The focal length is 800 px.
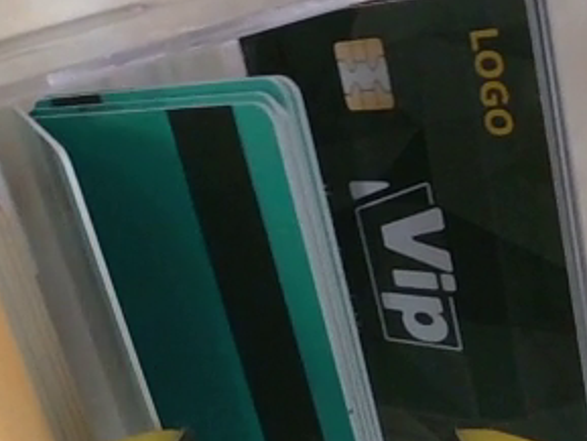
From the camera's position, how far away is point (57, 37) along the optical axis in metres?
0.149

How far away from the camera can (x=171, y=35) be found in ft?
0.527

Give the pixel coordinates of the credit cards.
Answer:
[226,322]

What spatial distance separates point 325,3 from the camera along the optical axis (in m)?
0.175

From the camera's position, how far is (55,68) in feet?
0.492

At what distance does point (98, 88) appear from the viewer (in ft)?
0.508

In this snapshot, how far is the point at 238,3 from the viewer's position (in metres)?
0.167
